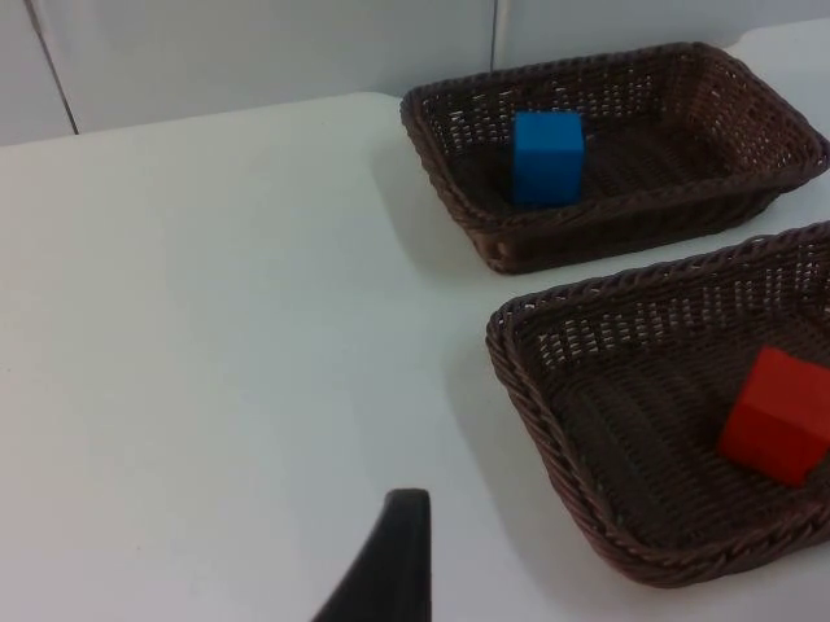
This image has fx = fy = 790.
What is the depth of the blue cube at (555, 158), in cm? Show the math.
Real span ≈ 5.0 cm
Edge pixels: (514, 158), (582, 158)
Span in the image = 582 - 514 = 68 px
Distance from the camera = focal length · real span / span in the image = 790 · 5.0 / 68 = 58.1 cm
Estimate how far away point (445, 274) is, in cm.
59.2
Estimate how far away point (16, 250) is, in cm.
61.0
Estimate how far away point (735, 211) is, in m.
0.597
